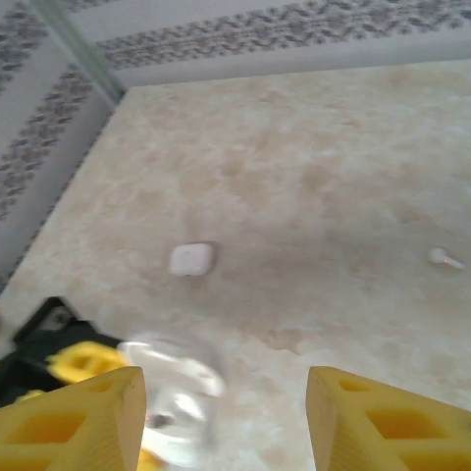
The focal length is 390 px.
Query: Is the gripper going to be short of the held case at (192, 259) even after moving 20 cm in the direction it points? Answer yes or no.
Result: yes
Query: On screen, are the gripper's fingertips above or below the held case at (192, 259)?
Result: below
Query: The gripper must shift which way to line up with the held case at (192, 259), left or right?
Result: left
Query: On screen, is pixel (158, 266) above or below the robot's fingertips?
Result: above
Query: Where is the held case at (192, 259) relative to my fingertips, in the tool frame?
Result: left by 4.0 cm, down by 17.1 cm and forward by 37.6 cm
